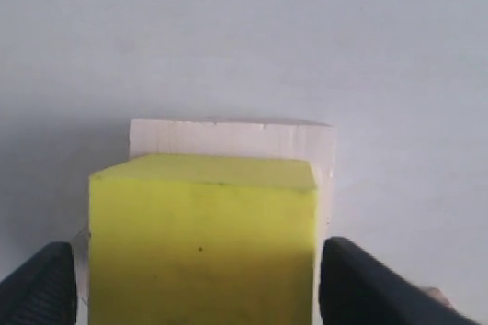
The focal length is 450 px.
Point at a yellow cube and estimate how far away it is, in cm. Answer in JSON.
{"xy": [203, 245], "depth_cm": 11.6}
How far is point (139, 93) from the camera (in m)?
0.269
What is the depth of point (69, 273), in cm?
11.4
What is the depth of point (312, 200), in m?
0.110
